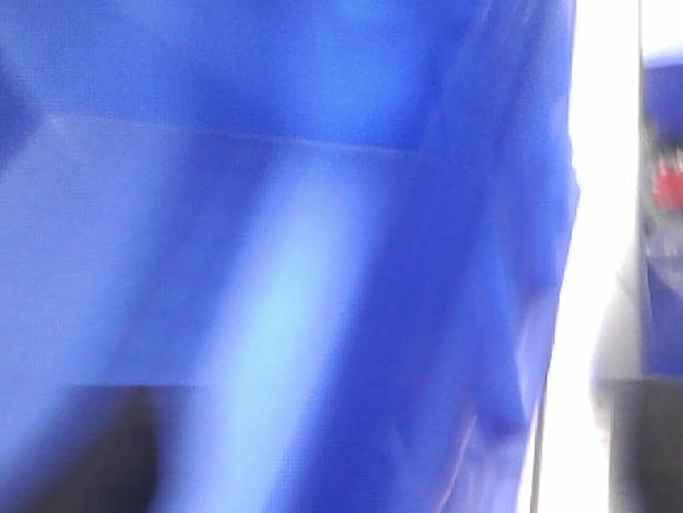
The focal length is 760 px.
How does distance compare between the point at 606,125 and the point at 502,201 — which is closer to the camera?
the point at 502,201

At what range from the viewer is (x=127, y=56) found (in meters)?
0.390

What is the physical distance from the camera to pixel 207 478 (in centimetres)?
31.5

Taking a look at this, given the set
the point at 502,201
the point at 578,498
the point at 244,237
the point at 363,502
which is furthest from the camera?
the point at 244,237

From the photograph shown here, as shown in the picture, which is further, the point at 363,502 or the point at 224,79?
the point at 224,79

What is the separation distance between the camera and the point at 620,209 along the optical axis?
1.272ft

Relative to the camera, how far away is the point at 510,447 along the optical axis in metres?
0.298

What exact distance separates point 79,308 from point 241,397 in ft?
0.319

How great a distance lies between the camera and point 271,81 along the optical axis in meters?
0.372

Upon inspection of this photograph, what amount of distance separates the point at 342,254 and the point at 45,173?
178mm

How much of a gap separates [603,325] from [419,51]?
150mm

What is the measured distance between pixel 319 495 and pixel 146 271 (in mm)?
269

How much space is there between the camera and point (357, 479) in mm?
139

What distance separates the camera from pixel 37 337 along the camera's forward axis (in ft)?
1.191

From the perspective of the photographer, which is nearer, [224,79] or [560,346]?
[560,346]

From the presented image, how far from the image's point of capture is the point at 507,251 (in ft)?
0.784

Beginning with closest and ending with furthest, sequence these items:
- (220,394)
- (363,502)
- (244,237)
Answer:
(363,502) < (220,394) < (244,237)

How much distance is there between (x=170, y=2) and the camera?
349 mm

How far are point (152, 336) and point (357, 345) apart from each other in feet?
0.769

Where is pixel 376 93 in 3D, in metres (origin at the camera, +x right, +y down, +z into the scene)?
(0.016, -0.077, 0.355)

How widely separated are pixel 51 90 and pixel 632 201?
31.8cm

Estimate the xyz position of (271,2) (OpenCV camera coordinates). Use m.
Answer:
(-0.030, -0.111, 0.330)

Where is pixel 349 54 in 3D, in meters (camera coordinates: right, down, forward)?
(0.004, -0.091, 0.340)
